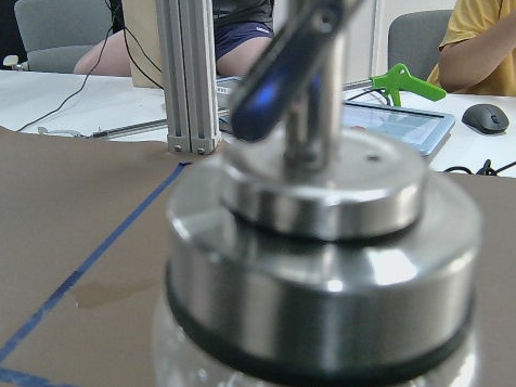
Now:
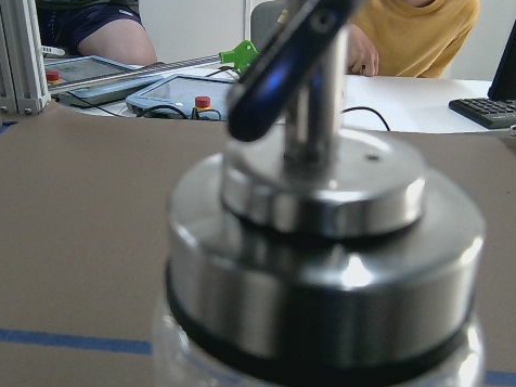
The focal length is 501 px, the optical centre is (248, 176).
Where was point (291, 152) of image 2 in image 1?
moved
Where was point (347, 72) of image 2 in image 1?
[503, 93]
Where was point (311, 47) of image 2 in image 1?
moved
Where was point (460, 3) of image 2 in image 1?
out of view
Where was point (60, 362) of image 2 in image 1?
out of view
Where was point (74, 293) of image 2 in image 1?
hidden
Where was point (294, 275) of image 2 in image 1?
moved
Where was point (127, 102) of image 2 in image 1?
hidden
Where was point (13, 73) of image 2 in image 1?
[190, 114]
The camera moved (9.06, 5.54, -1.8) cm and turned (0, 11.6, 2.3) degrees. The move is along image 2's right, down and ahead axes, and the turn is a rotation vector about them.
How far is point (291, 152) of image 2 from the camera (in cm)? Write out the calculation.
Same point in image 1: it moved, so can't triangulate
Depth by eye: about 18.4 cm
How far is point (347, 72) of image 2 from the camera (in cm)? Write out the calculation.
Same point in image 1: (503, 93)
Lens distortion: small
Without the rotation = (503, 93) rotated by (0, -11.6, -2.3) degrees = (383, 92)
Shift in x = 383 - 347 = 36 px
Pixels from centre = 383 - 248 = 135 px
Depth = (focal length * move right - pixels from centre * move ahead) / shift = (501 * 9.06 - 135 * (-1.8)) / 36 = (4539.06 - (-243)) / 36 = 4782.06 / 36 = 132.8 cm
